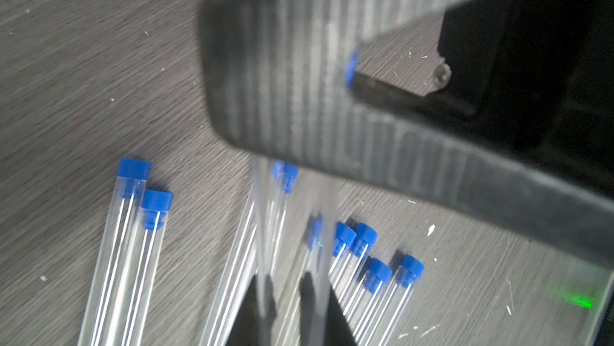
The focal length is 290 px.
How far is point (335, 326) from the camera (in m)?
0.07
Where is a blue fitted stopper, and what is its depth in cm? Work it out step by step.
Pixel: (380, 273)
Endpoints: (365, 288), (385, 264)
Size in the image = √((385 − 365)² + (288 − 264)²) = 31 px
Actual size ≈ 2.2 cm
Distance from the camera = focal length × actual size / size in the image = 290 × 2.2 / 31 = 20.6 cm
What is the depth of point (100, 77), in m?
0.17
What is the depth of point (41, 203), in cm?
15.2
